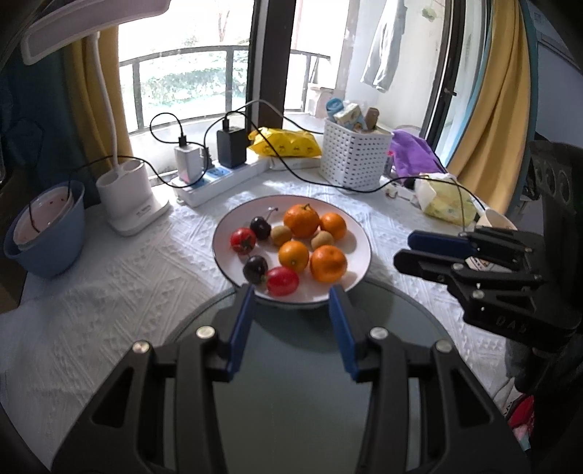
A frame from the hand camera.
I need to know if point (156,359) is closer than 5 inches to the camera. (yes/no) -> Yes.
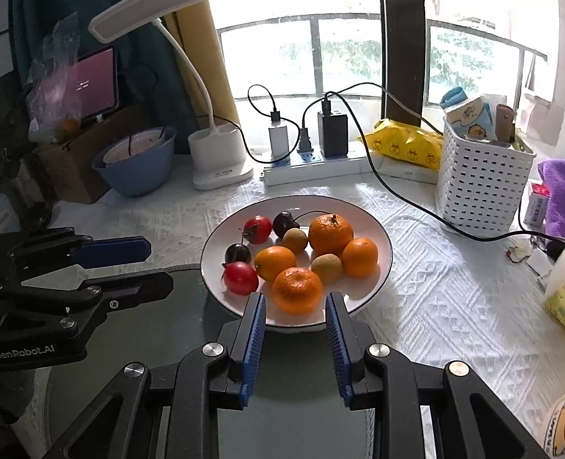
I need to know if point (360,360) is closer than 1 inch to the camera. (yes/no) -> No.
